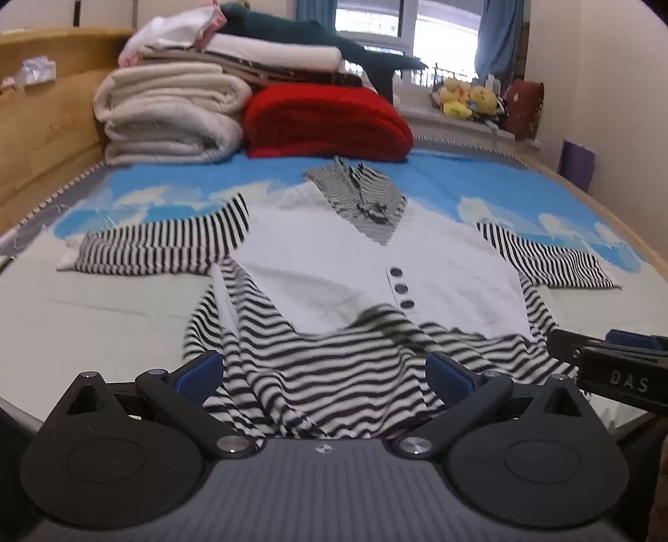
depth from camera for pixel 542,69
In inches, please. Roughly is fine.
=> I'd say 46 in.
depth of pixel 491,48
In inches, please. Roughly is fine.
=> The camera is 60 in from pixel 491,48.
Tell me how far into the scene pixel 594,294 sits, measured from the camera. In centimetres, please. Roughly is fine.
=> 44 cm.
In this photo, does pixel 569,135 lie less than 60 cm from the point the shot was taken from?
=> No.
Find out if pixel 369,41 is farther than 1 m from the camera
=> Yes.
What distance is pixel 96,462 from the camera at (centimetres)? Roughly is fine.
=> Close to 4 cm.
